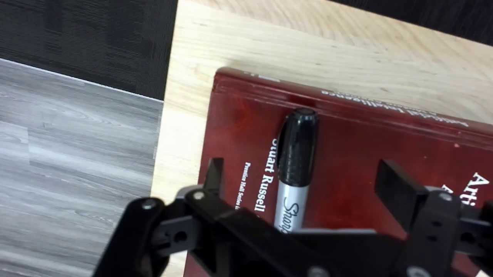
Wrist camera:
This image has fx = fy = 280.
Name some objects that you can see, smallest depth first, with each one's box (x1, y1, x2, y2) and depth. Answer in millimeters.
black Sharpie marker: [274, 108, 319, 233], 180 mm
red hardcover book: [198, 68, 493, 238], 193 mm

